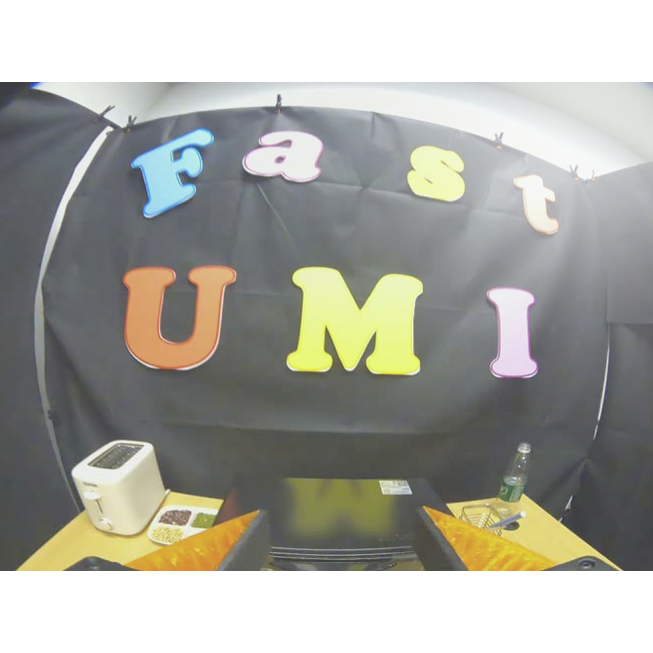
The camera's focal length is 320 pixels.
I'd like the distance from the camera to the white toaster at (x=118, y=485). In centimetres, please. Close to 39.4 centimeters.
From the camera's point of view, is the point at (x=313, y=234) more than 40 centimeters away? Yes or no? Yes
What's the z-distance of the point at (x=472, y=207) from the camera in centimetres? 80.5 centimeters.
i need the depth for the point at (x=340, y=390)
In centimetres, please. 72.3 centimeters.
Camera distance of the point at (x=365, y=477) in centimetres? I'd estimate 68.4 centimeters.
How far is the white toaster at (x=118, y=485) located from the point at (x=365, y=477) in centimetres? 55.7 centimeters or so.
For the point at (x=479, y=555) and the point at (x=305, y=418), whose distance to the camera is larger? The farther one is the point at (x=305, y=418).
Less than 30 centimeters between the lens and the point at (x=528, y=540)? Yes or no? No
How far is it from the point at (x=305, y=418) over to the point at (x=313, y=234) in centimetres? About 51.2 centimeters apart.
